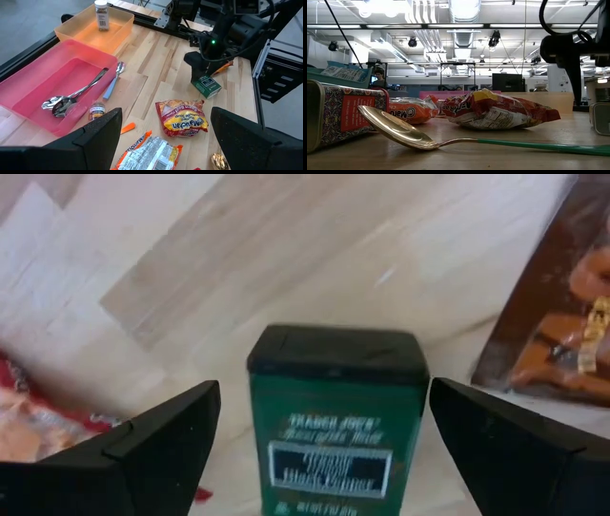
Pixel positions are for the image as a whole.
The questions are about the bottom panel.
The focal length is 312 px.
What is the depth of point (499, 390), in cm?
12.2
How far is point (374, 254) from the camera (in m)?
0.11
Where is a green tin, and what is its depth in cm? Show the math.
Pixel: (336, 415)
Edge pixels: (253, 419), (420, 419)
Span in pixels = 420 − 253 = 167 px
Physical span ≈ 5.6 cm
Depth = focal length × physical span / span in pixels = 312 × 5.6 / 167 = 10.5 cm
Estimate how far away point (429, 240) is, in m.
0.10
